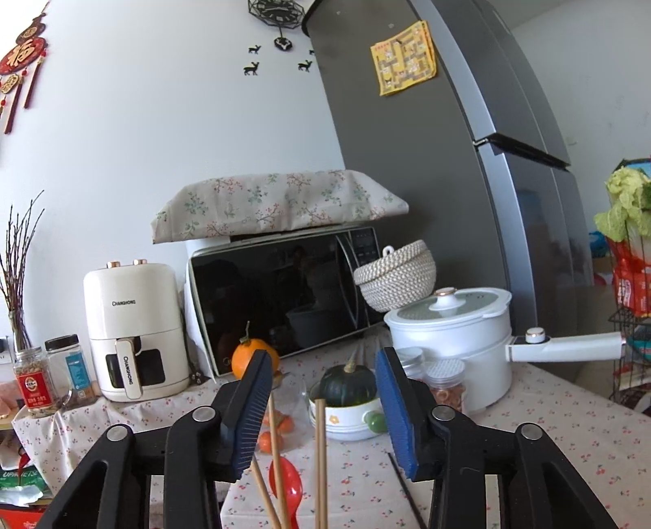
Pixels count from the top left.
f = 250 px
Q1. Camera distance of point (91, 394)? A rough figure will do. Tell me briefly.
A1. That's 47 cm.

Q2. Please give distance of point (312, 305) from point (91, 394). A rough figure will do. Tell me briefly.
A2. That's roughly 56 cm.

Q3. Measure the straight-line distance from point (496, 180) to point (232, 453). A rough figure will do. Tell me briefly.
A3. Estimated: 73 cm.

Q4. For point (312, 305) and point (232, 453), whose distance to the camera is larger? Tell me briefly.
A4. It's point (312, 305).

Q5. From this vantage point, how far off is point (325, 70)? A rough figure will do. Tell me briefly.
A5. Approximately 106 cm.

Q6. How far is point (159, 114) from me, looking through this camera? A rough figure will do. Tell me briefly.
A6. Approximately 80 cm.

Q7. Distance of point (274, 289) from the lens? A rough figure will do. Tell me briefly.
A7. Roughly 62 cm.

